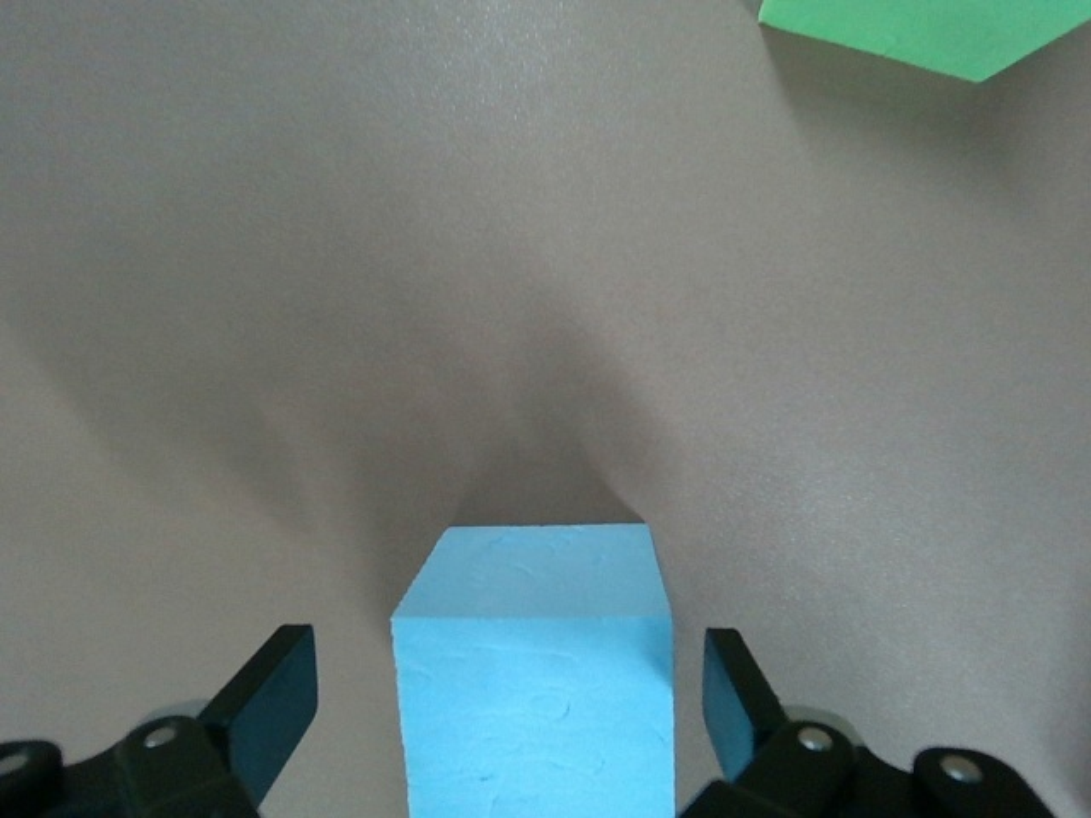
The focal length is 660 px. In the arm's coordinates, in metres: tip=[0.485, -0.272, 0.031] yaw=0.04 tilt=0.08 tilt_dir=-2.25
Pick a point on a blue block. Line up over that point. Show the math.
Blue block: pixel (536, 646)
Where the gripper would land: (509, 666)
Gap right in the picture ≈ 0.009 m
Gap up in the picture ≈ 0.016 m
Picture right, in the arm's axes = (cos(yaw), sin(yaw)) = (cos(0.04), sin(0.04)) = (0.999, 0.040)
Picture up, in the arm's axes = (-sin(yaw), cos(yaw)) = (-0.040, 0.999)
Move = gap right * picture right + gap up * picture up = 0.009 * (0.999, 0.040) + 0.016 * (-0.040, 0.999) = (0.008, 0.016) m
New position = tip + move = (0.485, -0.272) + (0.008, 0.016) = (0.493, -0.256) m
Distance to move = sqrt(0.008^2 + 0.016^2) = 0.018 m
Lined up before moving (within 0.02 m)? 0.018 < 0.02, so yes
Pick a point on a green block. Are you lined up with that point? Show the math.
Green block: pixel (960, 38)
Where the gripper would land: (509, 666)
Gap right in the picture ≈ 0.108 m
Gap up in the picture ≈ 0.148 m
Picture right, in the arm's axes = (cos(yaw), sin(yaw)) = (cos(0.04), sin(0.04)) = (0.999, 0.040)
Picture up, in the arm's axes = (-sin(yaw), cos(yaw)) = (-0.040, 0.999)
Move = gap right * picture right + gap up * picture up = 0.108 * (0.999, 0.040) + 0.148 * (-0.040, 0.999) = (0.102, 0.152) m
New position = tip + move = (0.485, -0.272) + (0.102, 0.152) = (0.587, -0.120) m
Distance to move = sqrt(0.102^2 + 0.152^2) = 0.183 m
Lined up (within 0.02 m)? 0.183 >= 0.02, so no
